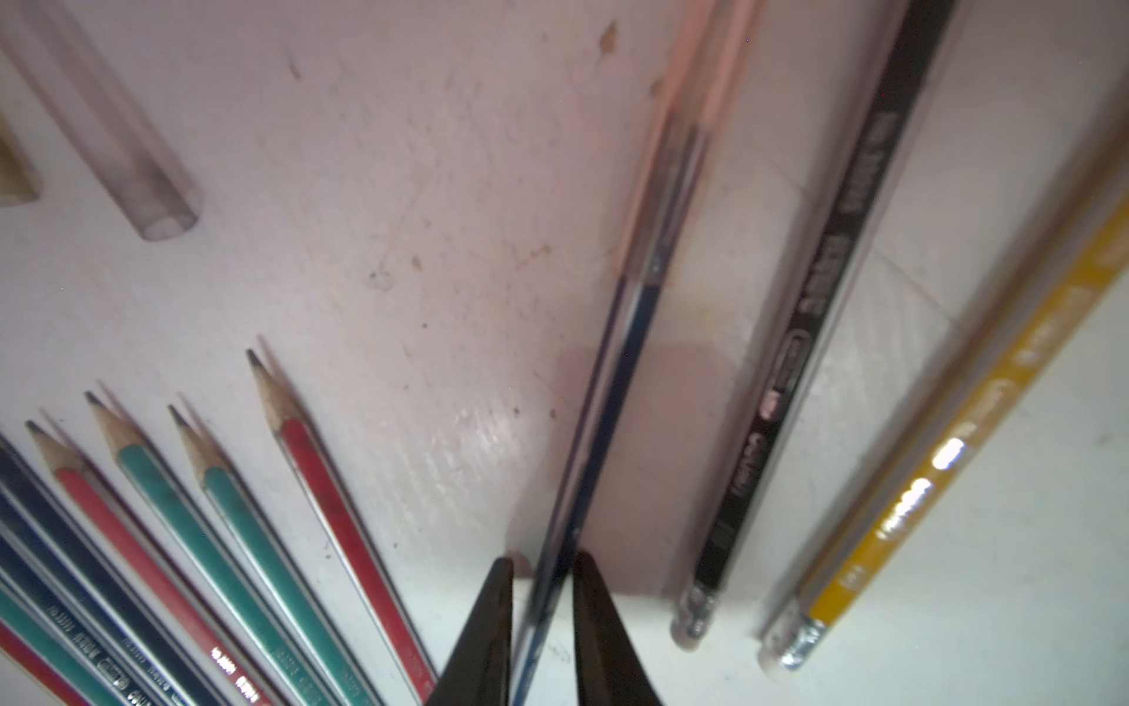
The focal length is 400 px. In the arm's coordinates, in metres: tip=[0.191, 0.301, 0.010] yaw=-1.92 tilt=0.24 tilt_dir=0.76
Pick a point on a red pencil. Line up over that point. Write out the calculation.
Red pencil: pixel (296, 437)
Going straight down, the gripper lands at: (548, 577)
Offset right in the image ≈ -0.063 m
Offset up in the image ≈ 0.028 m
Image right, in the arm's axes = (cos(yaw), sin(yaw)) = (cos(-1.92), sin(-1.92)) = (-0.342, -0.940)
Image up, in the arm's axes = (-sin(yaw), cos(yaw)) = (0.940, -0.342)
Move = offset right * image right + offset up * image up = -0.063 * (-0.342, -0.940) + 0.028 * (0.940, -0.342) = (0.048, 0.050) m
New position = tip + move = (0.191, 0.301) + (0.048, 0.050) = (0.239, 0.351) m
Distance to move = sqrt(0.048^2 + 0.050^2) = 0.069 m
Lined up before the move (within 0.02 m)? 0.069 >= 0.02, so no
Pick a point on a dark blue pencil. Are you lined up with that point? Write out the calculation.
Dark blue pencil: pixel (88, 589)
Going straight down, the gripper lands at: (548, 577)
Offset right in the image ≈ -0.166 m
Offset up in the image ≈ -0.043 m
Image right, in the arm's axes = (cos(yaw), sin(yaw)) = (cos(-1.92), sin(-1.92)) = (-0.342, -0.940)
Image up, in the arm's axes = (-sin(yaw), cos(yaw)) = (0.940, -0.342)
Move = offset right * image right + offset up * image up = -0.166 * (-0.342, -0.940) + (-0.043) * (0.940, -0.342) = (0.016, 0.171) m
New position = tip + move = (0.191, 0.301) + (0.016, 0.171) = (0.207, 0.472) m
Distance to move = sqrt(0.016^2 + 0.171^2) = 0.172 m
Lined up (within 0.02 m)? 0.172 >= 0.02, so no
